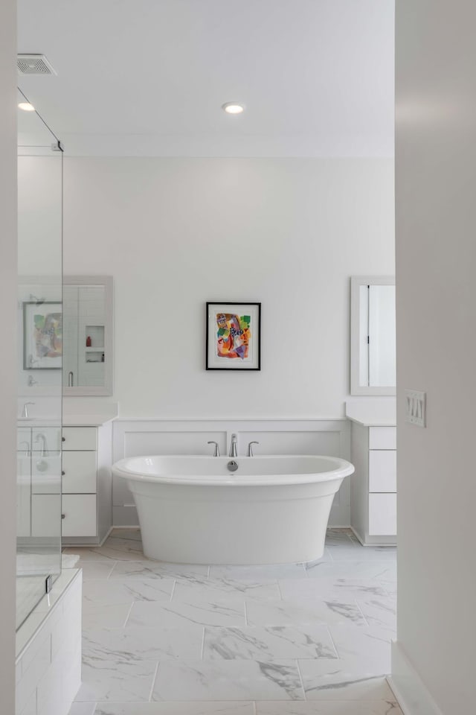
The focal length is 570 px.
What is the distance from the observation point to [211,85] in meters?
3.42

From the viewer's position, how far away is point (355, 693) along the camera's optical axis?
6.97 feet

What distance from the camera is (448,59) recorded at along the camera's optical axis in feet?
5.26

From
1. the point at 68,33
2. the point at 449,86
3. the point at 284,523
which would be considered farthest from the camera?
the point at 284,523

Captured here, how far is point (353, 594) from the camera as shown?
10.1ft

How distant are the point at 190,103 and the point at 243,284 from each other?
4.26 feet

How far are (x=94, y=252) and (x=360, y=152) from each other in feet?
7.00

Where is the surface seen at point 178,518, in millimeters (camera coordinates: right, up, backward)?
(-361, -967, -3461)

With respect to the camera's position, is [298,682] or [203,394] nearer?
[298,682]

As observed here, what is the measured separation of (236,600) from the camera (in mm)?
2992

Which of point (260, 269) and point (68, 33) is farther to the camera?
point (260, 269)

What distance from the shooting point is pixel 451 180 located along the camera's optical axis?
1591 millimetres

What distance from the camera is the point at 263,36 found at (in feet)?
9.41

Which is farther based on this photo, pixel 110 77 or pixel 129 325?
pixel 129 325

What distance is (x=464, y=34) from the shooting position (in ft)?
4.89

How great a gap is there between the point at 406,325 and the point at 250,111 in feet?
7.89

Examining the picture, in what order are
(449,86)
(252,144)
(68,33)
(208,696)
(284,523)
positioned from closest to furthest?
(449,86), (208,696), (68,33), (284,523), (252,144)

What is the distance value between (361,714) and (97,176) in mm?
3778

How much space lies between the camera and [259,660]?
2371mm

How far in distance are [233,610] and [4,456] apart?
6.66ft

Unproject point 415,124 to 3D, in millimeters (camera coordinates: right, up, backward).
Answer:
(583, 766, -1884)

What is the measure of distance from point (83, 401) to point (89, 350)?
0.39 metres

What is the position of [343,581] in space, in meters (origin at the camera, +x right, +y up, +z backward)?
(0.60, -1.27, -3.26)
